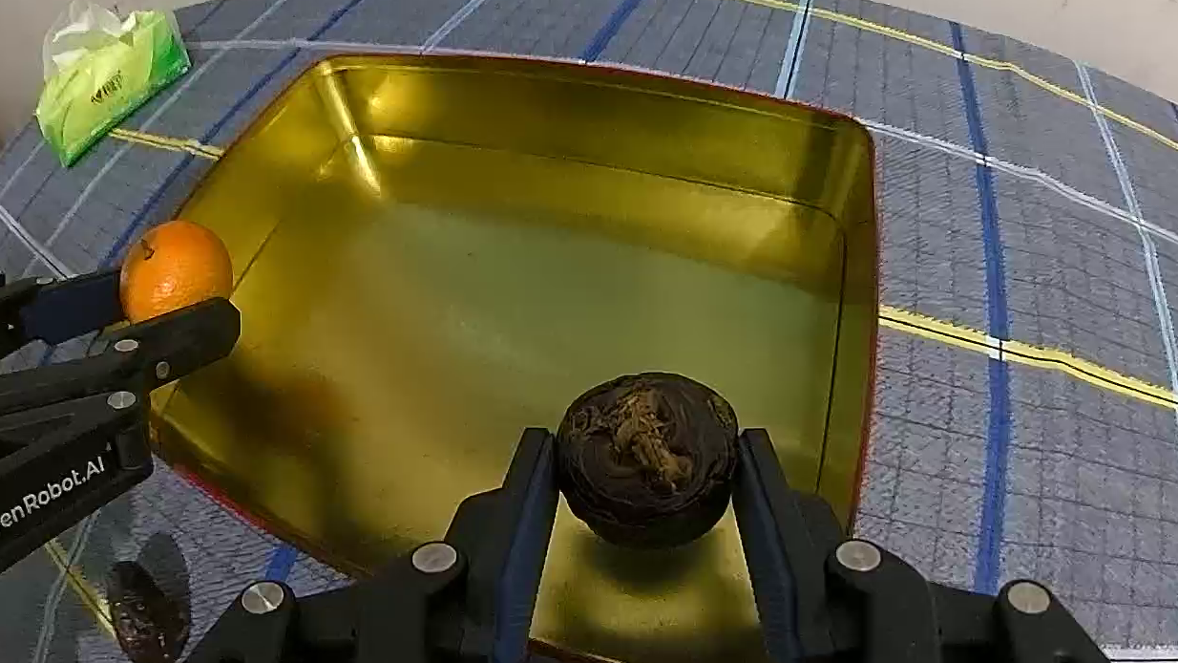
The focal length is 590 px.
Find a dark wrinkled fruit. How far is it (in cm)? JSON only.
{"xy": [649, 442], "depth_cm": 10.6}
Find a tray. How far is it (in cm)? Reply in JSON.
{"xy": [458, 245], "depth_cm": 22.0}
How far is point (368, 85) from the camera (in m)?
0.225
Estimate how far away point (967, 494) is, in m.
0.160
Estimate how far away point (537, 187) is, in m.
0.235
